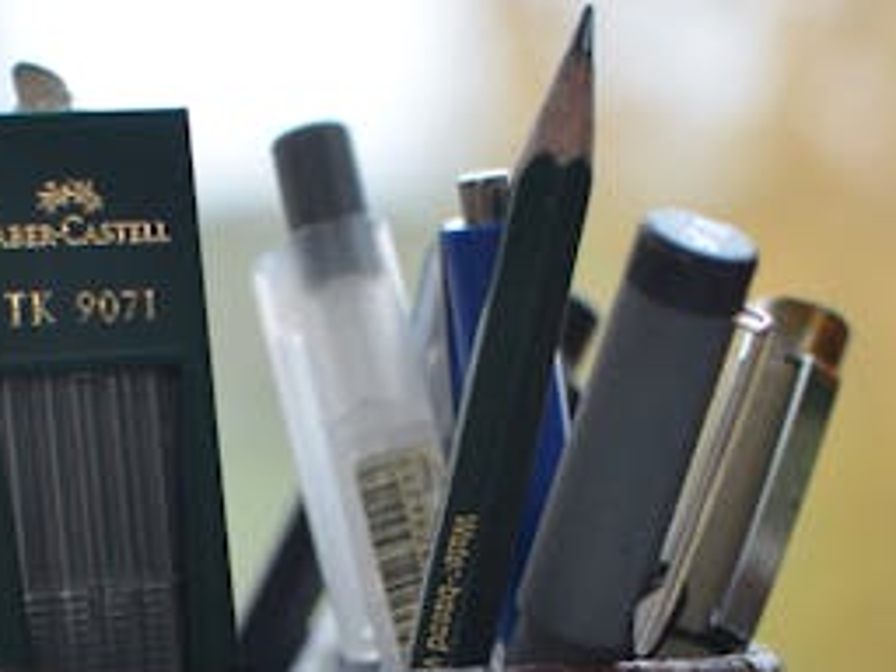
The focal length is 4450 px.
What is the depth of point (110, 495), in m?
0.390
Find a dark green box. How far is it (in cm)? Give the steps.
Position in the image: (40, 313)
Edge pixels: (47, 110), (82, 663)
Span in pixels = √((82 - 47)² + (663 - 110)²) = 554 px
Real span ≈ 4.8 cm
Depth = focal length · real span / span in pixels = 4450 · 4.8 / 554 = 38.6 cm
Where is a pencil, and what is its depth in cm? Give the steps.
Position in the image: (512, 372)
Edge pixels: (442, 666), (589, 8)
Span in pixels = √((589 - 442)² + (666 - 8)²) = 674 px
Real span ≈ 5.8 cm
Depth = focal length · real span / span in pixels = 4450 · 5.8 / 674 = 38.3 cm
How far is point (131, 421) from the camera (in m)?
0.389
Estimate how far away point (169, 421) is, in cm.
39.1
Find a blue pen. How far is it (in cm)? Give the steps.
Position in the image: (463, 327)
Edge pixels: (467, 173), (509, 638)
Span in pixels = √((509 - 467)² + (638 - 173)²) = 467 px
Real span ≈ 4.3 cm
Depth = focal length · real span / span in pixels = 4450 · 4.3 / 467 = 41.0 cm
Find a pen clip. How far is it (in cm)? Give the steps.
Position in the image: (701, 477)
Edge pixels: (642, 656), (761, 306)
Span in pixels = √((761 - 642)² + (656 - 306)²) = 370 px
Real span ≈ 3.4 cm
Depth = focal length · real span / span in pixels = 4450 · 3.4 / 370 = 40.9 cm
